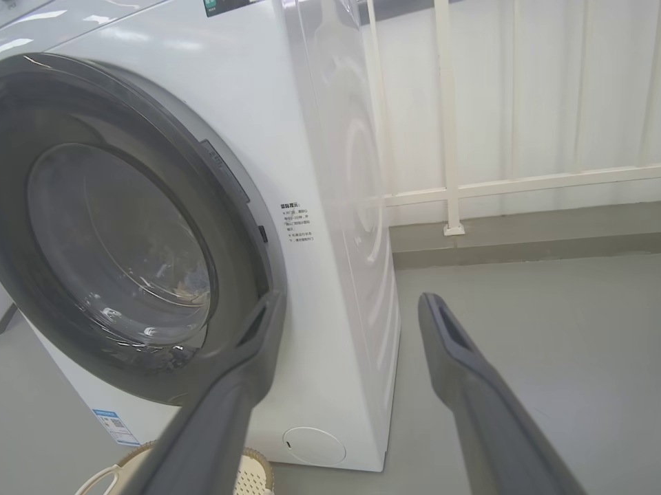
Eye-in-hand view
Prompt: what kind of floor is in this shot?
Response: smooth, plain grey floor

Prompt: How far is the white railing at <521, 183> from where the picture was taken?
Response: 115.6 cm.

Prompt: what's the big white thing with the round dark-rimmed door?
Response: It's a front-loading washing machine.

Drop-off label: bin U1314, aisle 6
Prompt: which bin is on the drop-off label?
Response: U1314

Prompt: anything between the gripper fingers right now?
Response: nothing, they're open and empty

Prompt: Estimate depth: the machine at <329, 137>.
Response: 40.3 cm.

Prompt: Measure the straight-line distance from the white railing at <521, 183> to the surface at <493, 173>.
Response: 10.1 cm.

